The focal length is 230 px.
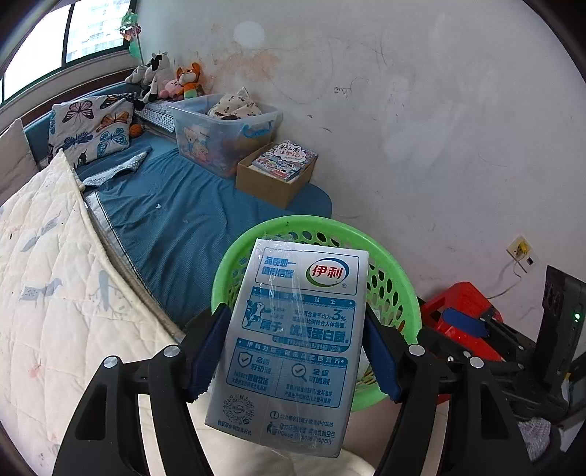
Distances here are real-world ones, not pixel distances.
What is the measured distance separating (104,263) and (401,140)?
32.09 inches

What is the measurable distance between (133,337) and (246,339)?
124 millimetres

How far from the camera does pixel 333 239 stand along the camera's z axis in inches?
13.87

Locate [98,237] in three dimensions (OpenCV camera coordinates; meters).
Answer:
(-0.231, -0.014, 0.195)

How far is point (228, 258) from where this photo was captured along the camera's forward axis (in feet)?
0.853

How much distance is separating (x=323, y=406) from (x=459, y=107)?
0.798 m

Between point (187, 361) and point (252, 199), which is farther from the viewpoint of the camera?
point (252, 199)

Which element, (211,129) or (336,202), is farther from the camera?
(336,202)

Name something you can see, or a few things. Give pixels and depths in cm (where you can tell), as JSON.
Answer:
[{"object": "cream quilt", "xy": [55, 278]}, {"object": "green perforated basket", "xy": [399, 293], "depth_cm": 29.8}]

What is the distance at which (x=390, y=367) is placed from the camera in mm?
70

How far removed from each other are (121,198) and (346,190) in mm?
872

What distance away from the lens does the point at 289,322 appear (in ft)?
0.327

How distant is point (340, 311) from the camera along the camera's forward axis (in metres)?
0.100

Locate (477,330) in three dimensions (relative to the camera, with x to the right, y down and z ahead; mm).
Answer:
(195, 86, 166)

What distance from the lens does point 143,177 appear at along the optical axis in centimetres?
73.3

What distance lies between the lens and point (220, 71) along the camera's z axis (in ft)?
2.703

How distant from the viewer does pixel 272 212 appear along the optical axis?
73.8 centimetres
